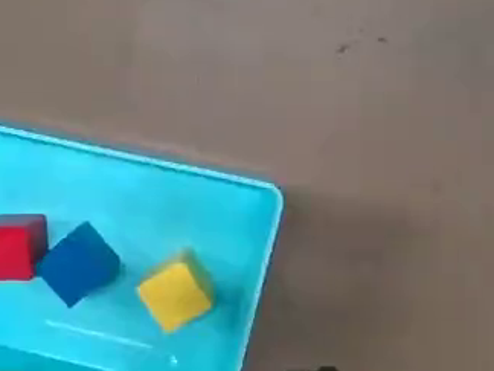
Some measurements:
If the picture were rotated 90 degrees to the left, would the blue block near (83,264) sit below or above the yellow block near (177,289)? below
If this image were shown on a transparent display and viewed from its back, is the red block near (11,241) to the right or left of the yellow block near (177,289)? right
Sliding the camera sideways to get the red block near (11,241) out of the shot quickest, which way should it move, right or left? right
